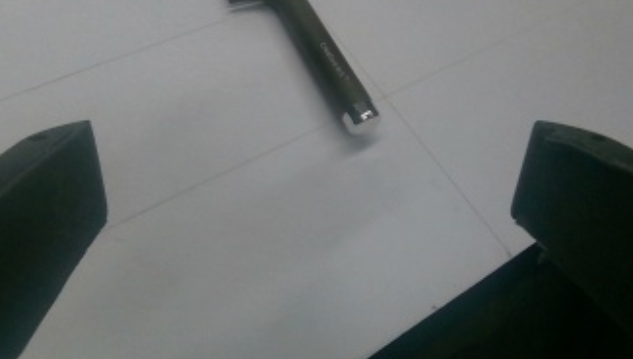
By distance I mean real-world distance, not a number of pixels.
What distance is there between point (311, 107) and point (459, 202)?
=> 3.6 inches
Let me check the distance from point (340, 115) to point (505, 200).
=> 3.8 inches
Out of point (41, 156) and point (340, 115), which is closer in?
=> Point (41, 156)
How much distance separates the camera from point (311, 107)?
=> 9.1 inches
